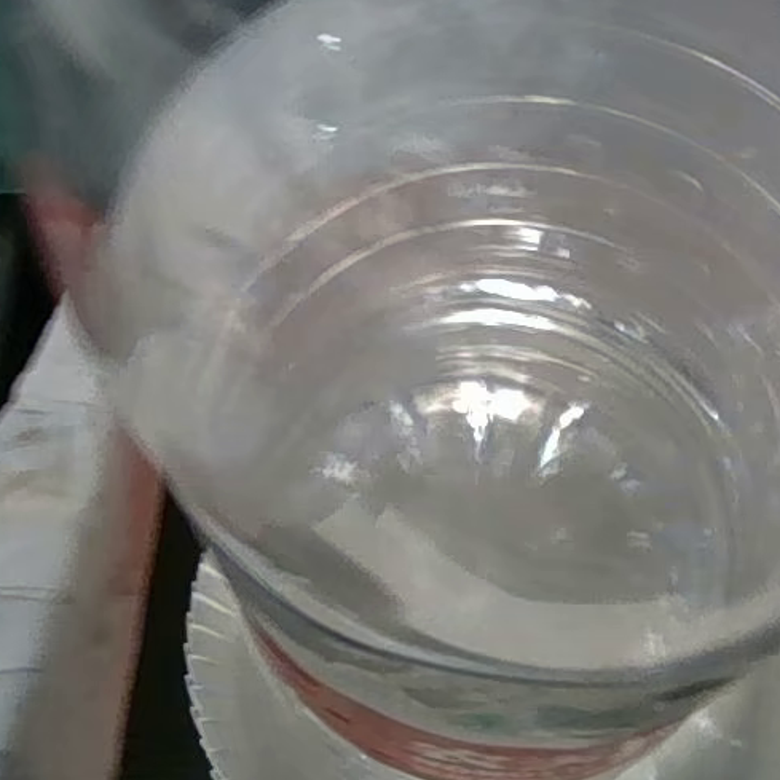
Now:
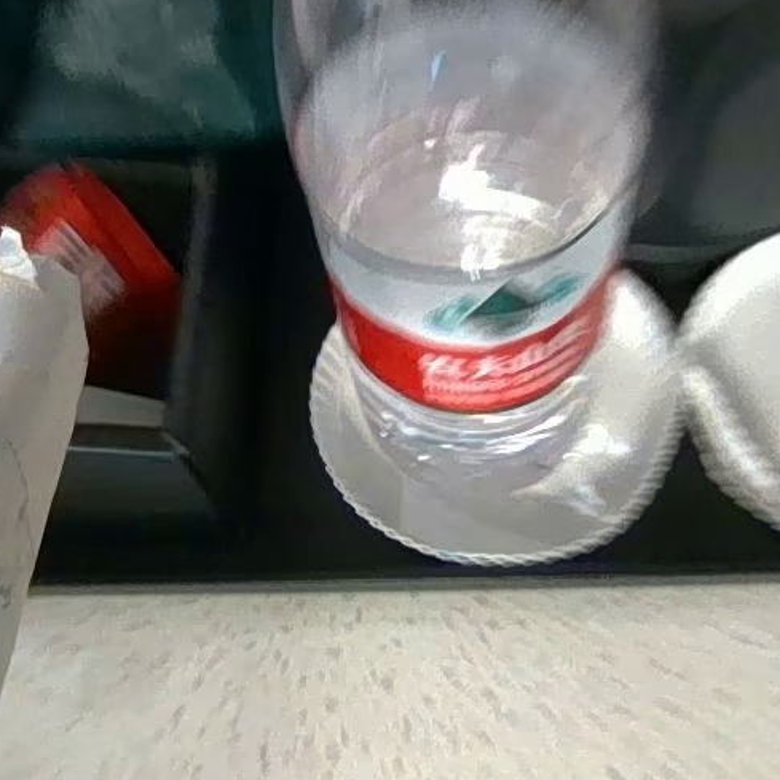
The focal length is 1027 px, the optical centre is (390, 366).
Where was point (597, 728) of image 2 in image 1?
out of view
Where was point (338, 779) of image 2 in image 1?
out of view
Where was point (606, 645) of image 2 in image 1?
out of view
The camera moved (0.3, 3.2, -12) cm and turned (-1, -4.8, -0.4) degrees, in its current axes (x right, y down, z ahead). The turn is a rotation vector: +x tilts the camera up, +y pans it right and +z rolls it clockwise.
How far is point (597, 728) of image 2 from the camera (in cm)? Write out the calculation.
In image 1: out of view, so can't triangulate
Depth by eye ≈ 26.1 cm
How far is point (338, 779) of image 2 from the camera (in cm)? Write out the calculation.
In image 1: out of view, so can't triangulate
Depth by eye ≈ 26.4 cm
